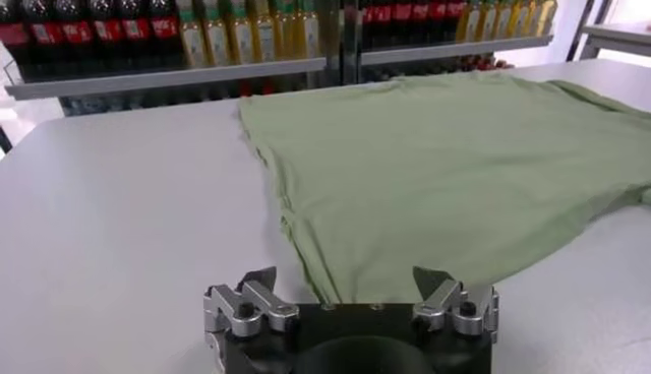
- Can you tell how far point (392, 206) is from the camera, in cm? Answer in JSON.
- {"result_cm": 32.9}
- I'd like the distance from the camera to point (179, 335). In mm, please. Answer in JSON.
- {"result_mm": 218}
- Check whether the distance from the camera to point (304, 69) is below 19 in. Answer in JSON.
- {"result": false}
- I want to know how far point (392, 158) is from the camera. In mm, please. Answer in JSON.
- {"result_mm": 412}
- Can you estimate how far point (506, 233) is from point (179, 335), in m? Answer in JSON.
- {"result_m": 0.266}
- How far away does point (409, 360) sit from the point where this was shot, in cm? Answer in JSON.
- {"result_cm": 13.7}
